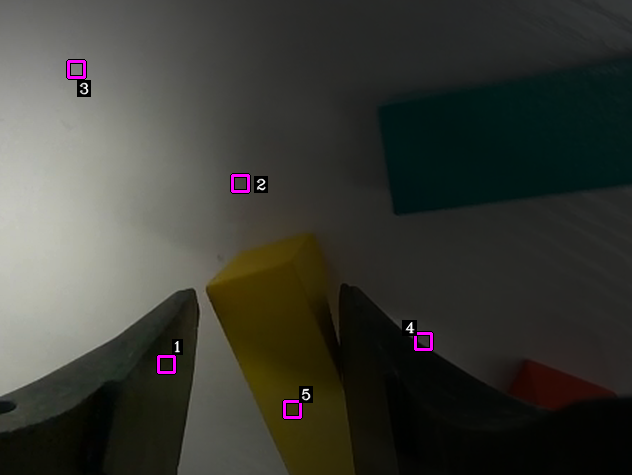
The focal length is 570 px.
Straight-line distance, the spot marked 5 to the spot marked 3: 11.2 centimeters.
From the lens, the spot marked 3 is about 15.7 centimeters away.
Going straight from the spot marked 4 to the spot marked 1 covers 8.3 centimeters.
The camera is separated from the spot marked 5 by 14.4 centimeters.
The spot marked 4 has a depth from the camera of 16.1 centimeters.
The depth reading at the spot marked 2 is 15.7 centimeters.
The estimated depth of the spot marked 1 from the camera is 10.0 centimeters.
